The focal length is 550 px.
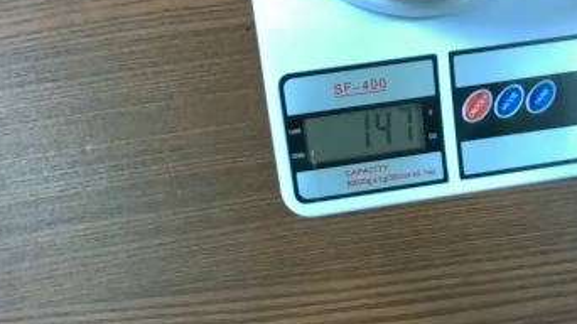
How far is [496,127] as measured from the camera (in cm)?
23.6

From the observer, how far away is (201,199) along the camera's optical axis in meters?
0.256

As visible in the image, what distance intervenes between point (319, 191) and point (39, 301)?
0.140 meters

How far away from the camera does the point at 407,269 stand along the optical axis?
0.255 m

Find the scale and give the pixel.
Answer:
[537, 147]

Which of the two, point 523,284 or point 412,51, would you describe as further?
point 523,284

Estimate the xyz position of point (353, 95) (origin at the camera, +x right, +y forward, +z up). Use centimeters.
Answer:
(2.8, 23.5, 2.8)

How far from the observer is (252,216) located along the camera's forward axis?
0.840ft

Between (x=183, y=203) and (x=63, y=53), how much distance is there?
86 millimetres

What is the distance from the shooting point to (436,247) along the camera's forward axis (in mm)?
255

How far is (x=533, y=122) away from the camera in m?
0.236

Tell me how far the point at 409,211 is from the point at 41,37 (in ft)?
0.609

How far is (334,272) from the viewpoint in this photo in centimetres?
25.5

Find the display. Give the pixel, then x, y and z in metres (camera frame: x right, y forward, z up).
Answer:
[363, 135], at (0.033, 0.237, 0.011)

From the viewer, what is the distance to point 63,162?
0.257 m

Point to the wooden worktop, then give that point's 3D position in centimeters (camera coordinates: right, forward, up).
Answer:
(37, 232), at (-11.5, 25.7, -3.3)

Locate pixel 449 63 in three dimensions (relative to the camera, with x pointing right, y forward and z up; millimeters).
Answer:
(69, 233, 42)

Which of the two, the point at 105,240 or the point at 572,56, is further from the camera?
the point at 105,240

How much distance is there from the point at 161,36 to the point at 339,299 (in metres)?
0.147

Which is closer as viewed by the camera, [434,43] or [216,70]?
[434,43]
